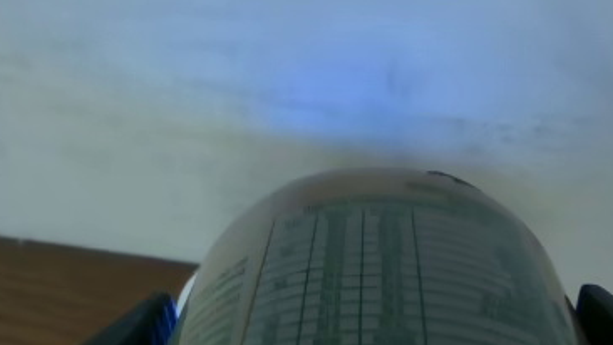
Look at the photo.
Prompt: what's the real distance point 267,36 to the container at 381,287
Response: Taking depth into account, point 267,36 and the container at 381,287 are 14.3 cm apart.

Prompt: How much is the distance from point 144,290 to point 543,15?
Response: From point 144,290 to point 543,15 it is 26.6 cm.

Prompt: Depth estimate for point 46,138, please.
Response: The camera is separated from point 46,138 by 25.3 cm.

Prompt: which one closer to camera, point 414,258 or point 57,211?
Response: Between point 57,211 and point 414,258, the nearer to the camera turns out to be point 414,258.

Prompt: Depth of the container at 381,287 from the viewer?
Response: The depth at the container at 381,287 is 6.9 cm.

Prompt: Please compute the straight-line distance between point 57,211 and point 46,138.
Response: Between point 57,211 and point 46,138, the distance is 5.6 cm.

